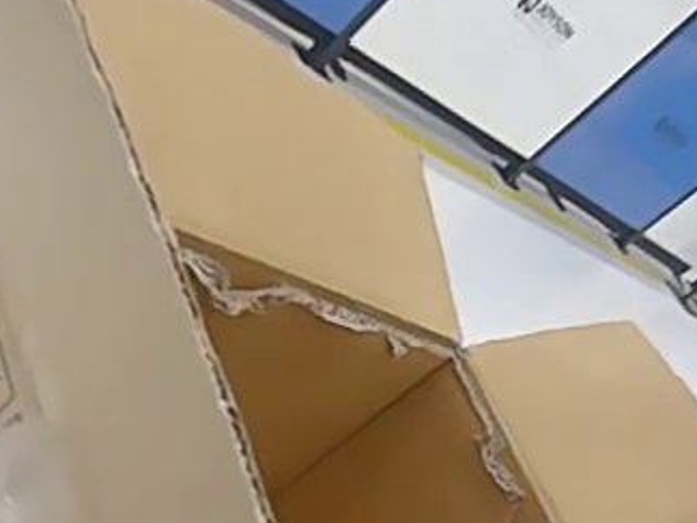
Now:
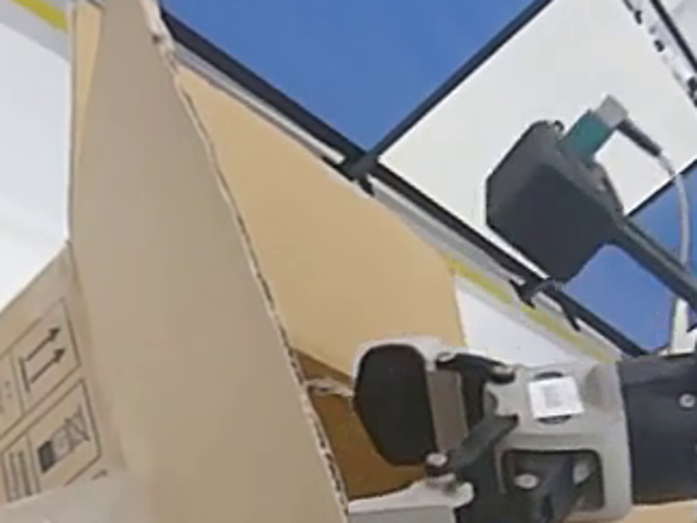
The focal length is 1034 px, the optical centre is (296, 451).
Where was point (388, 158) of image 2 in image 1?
[359, 39]
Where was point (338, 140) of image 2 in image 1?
[305, 23]
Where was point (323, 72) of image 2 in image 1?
out of view
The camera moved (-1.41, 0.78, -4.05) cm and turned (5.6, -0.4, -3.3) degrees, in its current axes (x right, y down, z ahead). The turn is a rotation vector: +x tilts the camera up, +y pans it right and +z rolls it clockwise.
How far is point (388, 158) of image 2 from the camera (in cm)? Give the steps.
Match in image 1: (359, 39)
Lens distortion: small
Without the rotation = (359, 39) rotated by (-5.6, 0.4, 3.3) degrees = (384, 156)
Shift in x = 384 - 388 = -4 px, too small to triangulate
Estimated depth ≈ 331.3 cm
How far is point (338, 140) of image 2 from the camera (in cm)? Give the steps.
Match in image 1: (305, 23)
Lens distortion: small
Without the rotation = (305, 23) rotated by (-5.6, 0.4, 3.3) degrees = (333, 138)
Shift in x = 333 - 338 = -5 px, too small to triangulate
Estimated depth ≈ 318.0 cm
